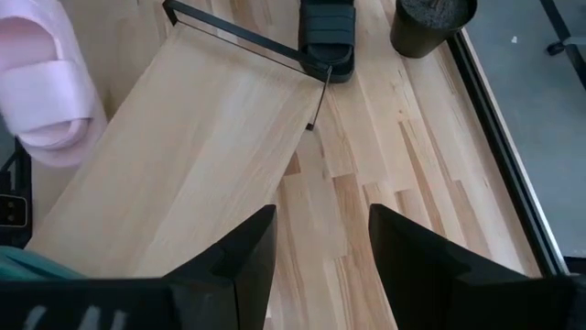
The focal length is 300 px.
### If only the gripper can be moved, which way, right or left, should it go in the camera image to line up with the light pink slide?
Left.

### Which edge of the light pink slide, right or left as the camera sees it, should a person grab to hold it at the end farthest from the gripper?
Left.

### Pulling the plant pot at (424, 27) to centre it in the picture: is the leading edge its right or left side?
Left.

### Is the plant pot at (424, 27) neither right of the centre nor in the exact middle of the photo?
No.

